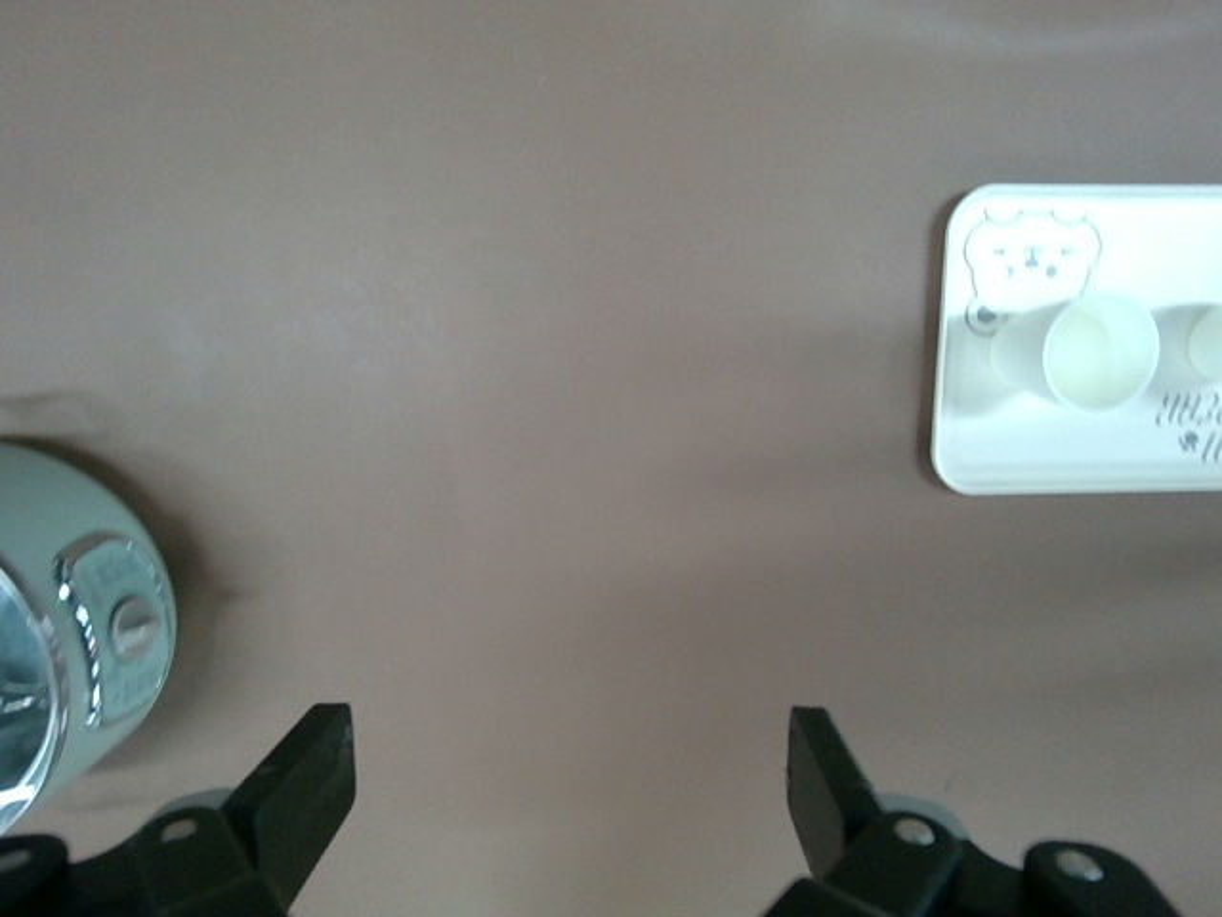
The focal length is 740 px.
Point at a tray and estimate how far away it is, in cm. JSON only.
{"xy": [1070, 449], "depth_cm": 56.0}
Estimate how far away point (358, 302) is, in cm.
52.3
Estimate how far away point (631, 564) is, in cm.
56.4
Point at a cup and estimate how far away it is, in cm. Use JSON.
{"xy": [1098, 354], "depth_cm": 48.3}
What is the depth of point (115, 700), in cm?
46.1
